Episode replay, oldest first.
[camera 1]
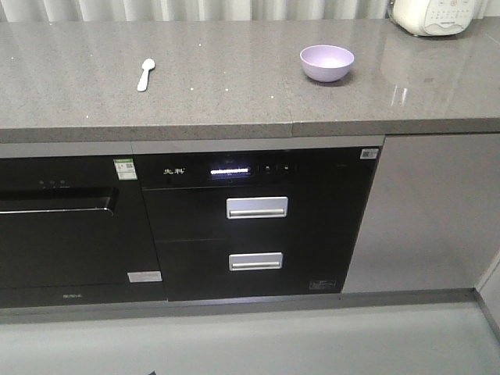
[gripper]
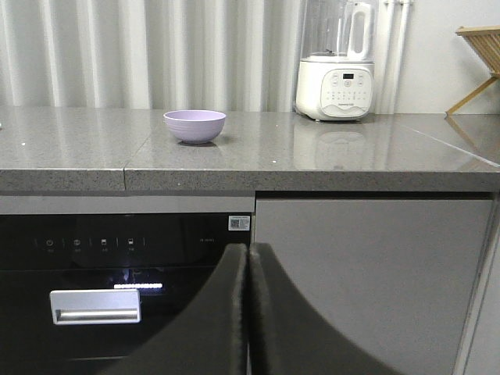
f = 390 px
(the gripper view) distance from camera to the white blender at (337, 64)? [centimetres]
approximately 107.9 cm
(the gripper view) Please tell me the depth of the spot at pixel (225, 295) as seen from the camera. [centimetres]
approximately 8.6 cm
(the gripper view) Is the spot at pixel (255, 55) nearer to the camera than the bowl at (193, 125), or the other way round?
the bowl at (193, 125)
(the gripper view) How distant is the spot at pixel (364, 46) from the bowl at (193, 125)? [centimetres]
approximately 60.1 cm
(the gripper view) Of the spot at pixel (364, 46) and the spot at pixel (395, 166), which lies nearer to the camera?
the spot at pixel (395, 166)
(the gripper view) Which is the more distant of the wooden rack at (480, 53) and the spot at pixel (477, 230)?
the wooden rack at (480, 53)
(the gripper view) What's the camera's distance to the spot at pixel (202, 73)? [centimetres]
approximately 126.8 cm
